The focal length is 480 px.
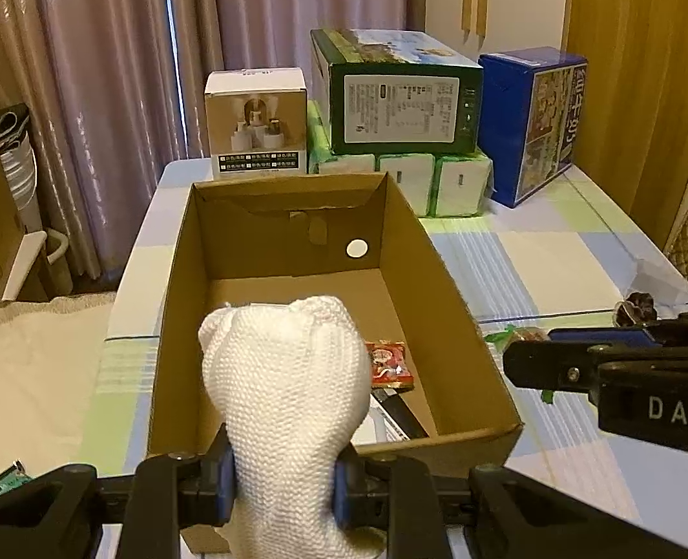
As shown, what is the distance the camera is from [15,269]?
1125mm

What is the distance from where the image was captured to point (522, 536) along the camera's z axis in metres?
0.066

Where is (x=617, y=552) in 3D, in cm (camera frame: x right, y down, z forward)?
(4.4, 4.1, 5.7)

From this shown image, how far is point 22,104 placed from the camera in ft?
4.235

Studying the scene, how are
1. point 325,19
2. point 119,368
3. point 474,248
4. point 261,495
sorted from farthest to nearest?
point 325,19, point 474,248, point 119,368, point 261,495

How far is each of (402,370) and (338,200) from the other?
7.79 inches

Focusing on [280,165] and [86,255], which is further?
[86,255]

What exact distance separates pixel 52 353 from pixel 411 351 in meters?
0.720

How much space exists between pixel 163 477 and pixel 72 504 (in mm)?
20

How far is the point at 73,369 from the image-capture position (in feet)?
2.554

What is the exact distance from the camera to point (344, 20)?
147.6 centimetres

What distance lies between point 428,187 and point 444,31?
36.22 inches

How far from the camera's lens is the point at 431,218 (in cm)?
70.0

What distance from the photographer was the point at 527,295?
0.569 m

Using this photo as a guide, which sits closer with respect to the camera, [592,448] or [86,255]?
[592,448]

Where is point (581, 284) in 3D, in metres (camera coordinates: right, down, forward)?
(0.321, 0.002, 0.593)

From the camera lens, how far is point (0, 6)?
1.102 metres

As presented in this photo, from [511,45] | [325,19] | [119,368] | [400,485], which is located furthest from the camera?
[325,19]

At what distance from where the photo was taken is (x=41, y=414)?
694 mm

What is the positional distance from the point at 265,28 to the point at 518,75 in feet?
3.557

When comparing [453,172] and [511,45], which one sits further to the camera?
[511,45]

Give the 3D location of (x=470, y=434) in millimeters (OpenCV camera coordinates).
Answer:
(72, 84, 253)

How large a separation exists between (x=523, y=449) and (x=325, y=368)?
342mm
